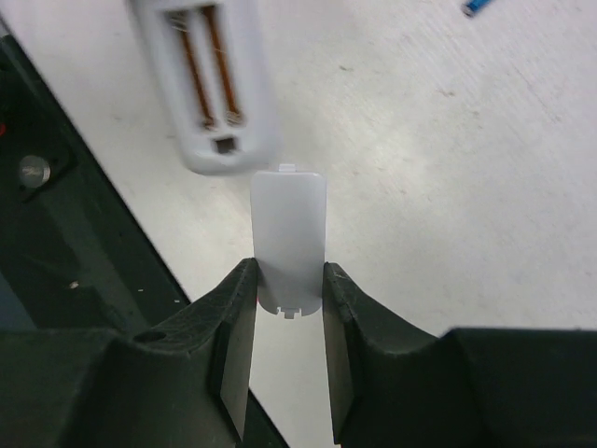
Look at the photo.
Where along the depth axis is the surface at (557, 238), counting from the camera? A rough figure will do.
Estimated at 0.27 m.

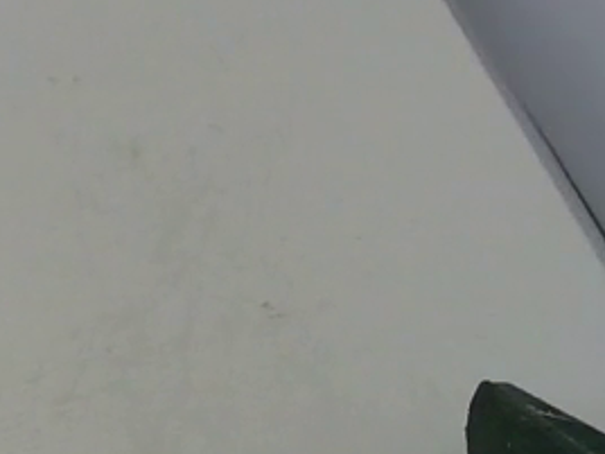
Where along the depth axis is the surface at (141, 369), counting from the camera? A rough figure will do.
Estimated at 0.45 m.

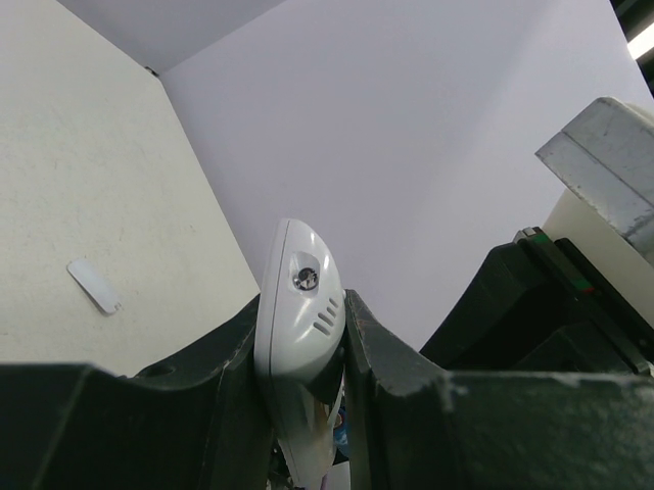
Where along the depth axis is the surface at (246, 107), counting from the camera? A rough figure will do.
Estimated at 0.90 m.

